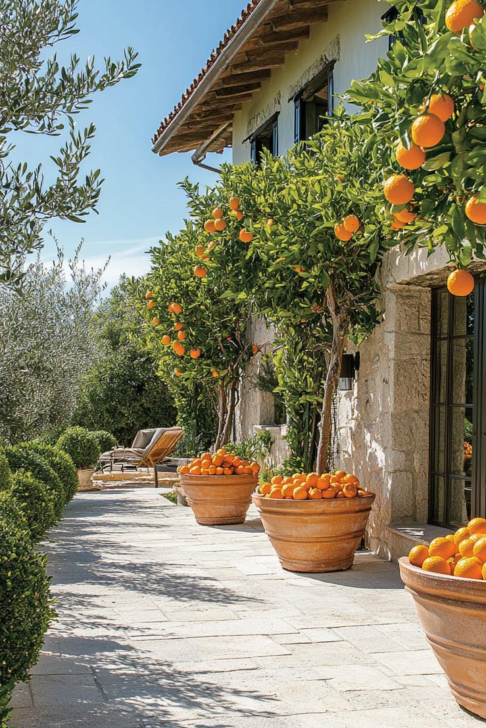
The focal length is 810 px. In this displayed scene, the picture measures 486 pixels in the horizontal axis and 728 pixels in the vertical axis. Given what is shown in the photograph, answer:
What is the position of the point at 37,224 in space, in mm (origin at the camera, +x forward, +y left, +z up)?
(4046, 1022, 695)

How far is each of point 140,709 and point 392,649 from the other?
152 centimetres

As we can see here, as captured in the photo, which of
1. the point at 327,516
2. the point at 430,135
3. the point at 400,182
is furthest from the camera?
the point at 327,516

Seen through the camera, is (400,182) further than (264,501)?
No

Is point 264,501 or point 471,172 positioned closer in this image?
point 471,172

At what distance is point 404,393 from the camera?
6.69 meters

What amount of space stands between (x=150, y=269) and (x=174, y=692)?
7.90 meters

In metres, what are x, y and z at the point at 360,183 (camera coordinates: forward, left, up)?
(5.77, -0.84, 1.29)

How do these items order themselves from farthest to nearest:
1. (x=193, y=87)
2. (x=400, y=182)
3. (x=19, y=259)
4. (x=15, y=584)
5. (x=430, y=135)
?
(x=193, y=87) > (x=19, y=259) > (x=15, y=584) > (x=400, y=182) > (x=430, y=135)

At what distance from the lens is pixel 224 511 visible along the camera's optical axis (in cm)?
916

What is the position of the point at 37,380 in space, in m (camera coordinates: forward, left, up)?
(8.58, 2.14, -0.17)

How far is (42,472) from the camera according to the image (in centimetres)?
811

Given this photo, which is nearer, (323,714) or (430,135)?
(430,135)

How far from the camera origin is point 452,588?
3257mm

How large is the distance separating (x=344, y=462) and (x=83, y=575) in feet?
9.06

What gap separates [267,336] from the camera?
10.4 meters

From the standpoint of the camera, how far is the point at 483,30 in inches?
84.5

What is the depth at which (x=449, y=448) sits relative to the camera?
6414 mm

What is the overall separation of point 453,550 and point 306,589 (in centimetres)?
246

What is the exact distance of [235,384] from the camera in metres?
11.0

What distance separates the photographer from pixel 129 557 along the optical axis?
285 inches

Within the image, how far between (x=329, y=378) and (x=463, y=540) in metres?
3.43

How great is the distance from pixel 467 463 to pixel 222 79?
6.82 meters
